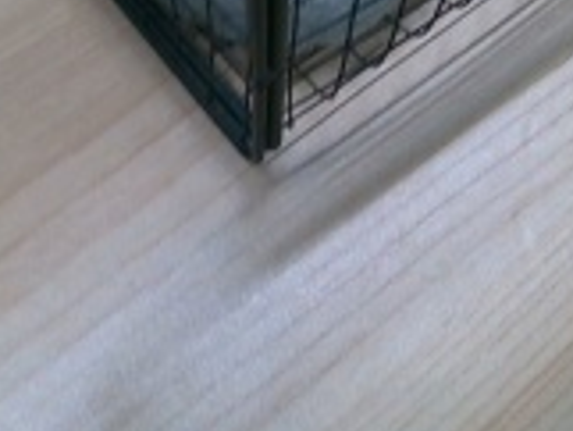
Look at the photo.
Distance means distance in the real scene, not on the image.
Give me the direct distance from pixel (69, 425) to pixel (40, 300).
2.7 cm
dist pixel (314, 122) to pixel (144, 379)?
6.9 cm
Does pixel (26, 422) lie beyond 30 cm of the camera?
no
What depth would a depth sensor at the camera report for pixel (40, 300)?
16.4 cm
